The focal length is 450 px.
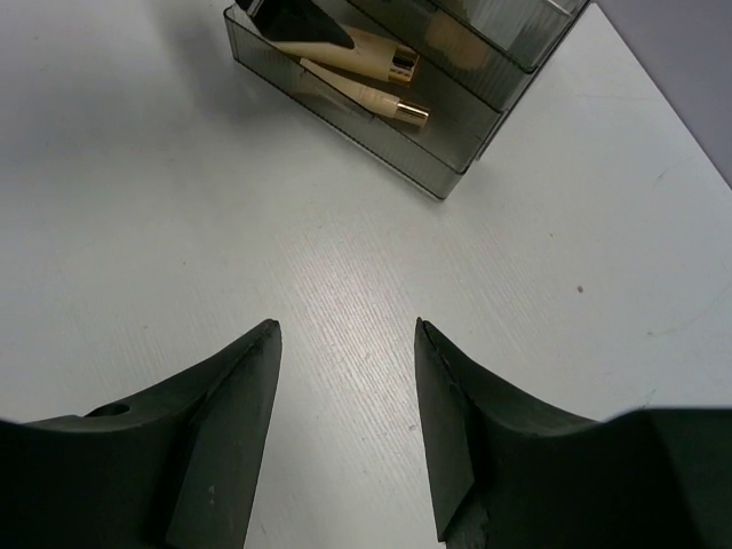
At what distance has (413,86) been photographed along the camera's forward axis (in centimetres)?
42.0

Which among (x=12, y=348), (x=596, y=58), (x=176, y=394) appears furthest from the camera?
(x=596, y=58)

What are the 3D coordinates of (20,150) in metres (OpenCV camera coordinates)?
(-0.286, -0.108, 0.366)

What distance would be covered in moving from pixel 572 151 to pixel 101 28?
46.4 centimetres

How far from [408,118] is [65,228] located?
0.30 metres

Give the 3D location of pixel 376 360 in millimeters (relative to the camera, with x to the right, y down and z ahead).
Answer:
(8, 64, 359)

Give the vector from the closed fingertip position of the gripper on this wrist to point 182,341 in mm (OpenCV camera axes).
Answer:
(-135, 30, 193)

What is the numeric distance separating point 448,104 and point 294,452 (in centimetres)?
32.3

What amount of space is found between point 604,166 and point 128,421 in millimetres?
487

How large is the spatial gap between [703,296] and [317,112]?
402 millimetres

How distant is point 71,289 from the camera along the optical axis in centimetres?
34.1

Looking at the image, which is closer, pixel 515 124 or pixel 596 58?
pixel 515 124

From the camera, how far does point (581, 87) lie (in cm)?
47.1

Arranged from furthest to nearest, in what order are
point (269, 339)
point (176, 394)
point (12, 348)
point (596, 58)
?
point (596, 58) → point (12, 348) → point (269, 339) → point (176, 394)

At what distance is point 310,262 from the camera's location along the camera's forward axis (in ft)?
1.23

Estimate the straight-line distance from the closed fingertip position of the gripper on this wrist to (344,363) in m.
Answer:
0.21

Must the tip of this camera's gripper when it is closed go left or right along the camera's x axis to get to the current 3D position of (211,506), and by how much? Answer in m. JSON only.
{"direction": "left", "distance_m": 0.023}

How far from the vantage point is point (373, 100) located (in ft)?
1.31

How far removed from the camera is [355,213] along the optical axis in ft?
1.29

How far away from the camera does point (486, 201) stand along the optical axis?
1.362 ft

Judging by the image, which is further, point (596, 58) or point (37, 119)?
point (596, 58)

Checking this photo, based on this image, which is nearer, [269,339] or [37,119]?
[269,339]

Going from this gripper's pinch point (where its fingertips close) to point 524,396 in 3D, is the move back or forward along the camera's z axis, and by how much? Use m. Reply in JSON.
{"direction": "back", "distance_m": 0.062}

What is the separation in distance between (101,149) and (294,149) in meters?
0.16

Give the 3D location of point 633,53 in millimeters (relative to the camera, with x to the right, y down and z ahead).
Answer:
(298, -255, 495)

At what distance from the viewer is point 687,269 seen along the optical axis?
0.42m

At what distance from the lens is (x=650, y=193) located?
1.455ft
